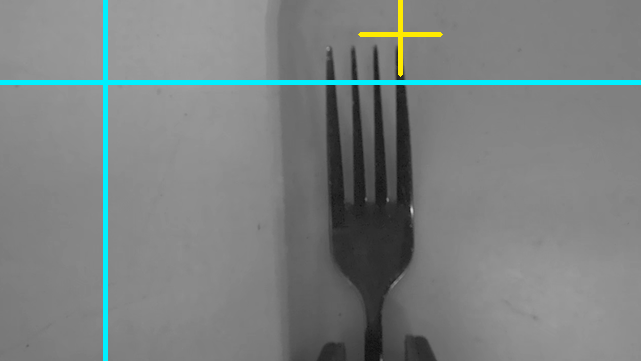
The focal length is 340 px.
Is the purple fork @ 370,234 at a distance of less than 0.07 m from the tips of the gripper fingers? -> Yes.
